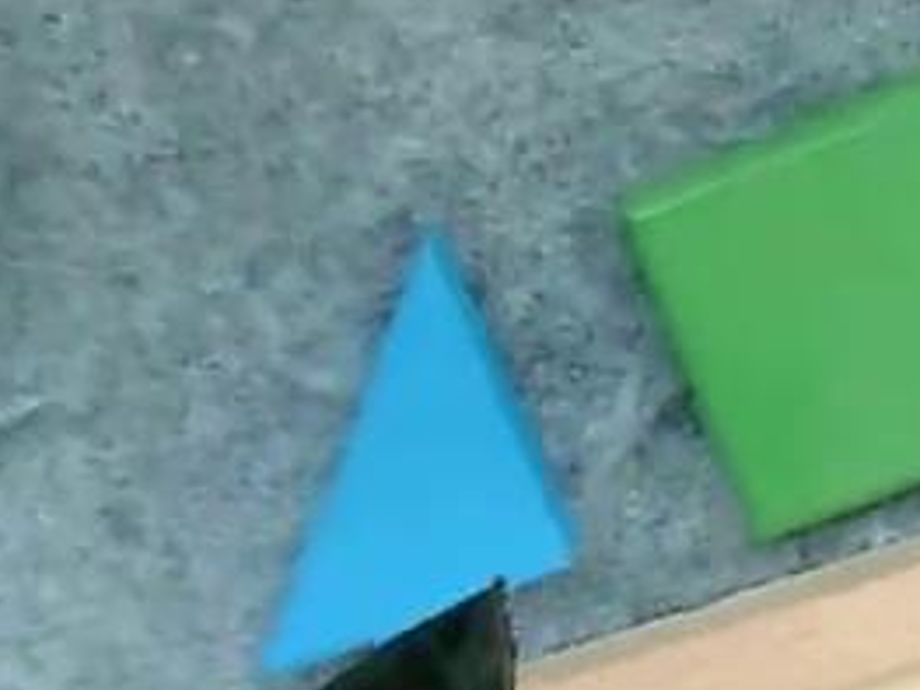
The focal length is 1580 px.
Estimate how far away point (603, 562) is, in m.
0.161
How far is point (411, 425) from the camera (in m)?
0.149
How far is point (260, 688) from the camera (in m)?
0.166
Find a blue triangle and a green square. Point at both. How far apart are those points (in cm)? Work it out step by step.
Blue triangle: at (439, 509), depth ~ 15.1 cm
Green square: at (851, 274), depth ~ 14.4 cm
Gap across the image ~ 4.4 cm
Depth gap = 15.1 - 14.4 = 0.7 cm
Straight-line distance = sqrt(gap across the image**2 + depth gap**2) = sqrt(4.4**2 + 0.7**2) = 4.5 cm
